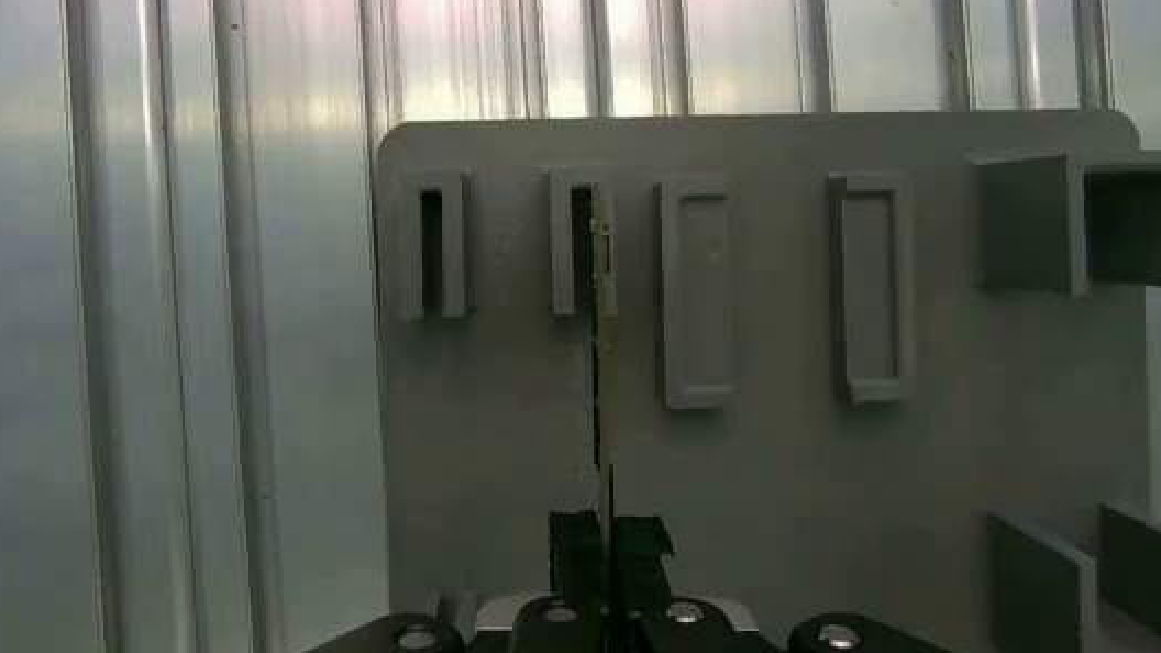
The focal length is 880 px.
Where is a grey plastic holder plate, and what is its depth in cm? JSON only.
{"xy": [834, 403], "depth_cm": 23.1}
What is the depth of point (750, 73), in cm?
24.0
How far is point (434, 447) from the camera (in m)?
0.23
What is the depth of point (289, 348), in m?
0.23
